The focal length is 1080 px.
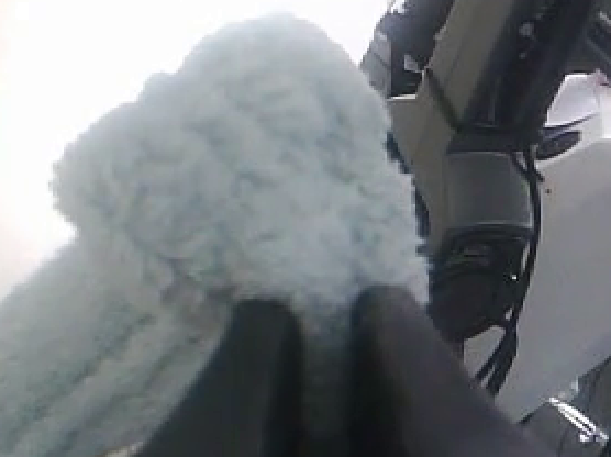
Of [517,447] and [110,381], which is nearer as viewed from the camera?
[517,447]

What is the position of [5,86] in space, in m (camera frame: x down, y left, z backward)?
(-0.085, 0.179, -0.645)

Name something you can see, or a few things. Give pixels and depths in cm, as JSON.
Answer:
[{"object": "towel", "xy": [251, 146], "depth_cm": 12.0}]

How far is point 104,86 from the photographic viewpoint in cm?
71.4

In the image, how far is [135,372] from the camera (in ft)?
0.41

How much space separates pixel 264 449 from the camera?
8.4 cm

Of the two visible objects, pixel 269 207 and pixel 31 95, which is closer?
pixel 269 207

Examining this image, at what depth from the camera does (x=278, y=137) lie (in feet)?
0.40

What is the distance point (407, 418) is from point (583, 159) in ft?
4.43

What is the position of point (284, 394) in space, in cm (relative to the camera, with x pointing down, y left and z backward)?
(1.4, 0.2, -9.7)

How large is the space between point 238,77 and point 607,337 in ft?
4.87

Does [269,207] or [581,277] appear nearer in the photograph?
[269,207]

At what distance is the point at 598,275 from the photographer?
148.1cm

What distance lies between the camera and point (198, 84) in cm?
12.3

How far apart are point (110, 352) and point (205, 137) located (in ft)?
0.09

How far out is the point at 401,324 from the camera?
106 mm

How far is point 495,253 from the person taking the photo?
0.48m

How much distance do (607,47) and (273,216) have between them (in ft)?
3.73
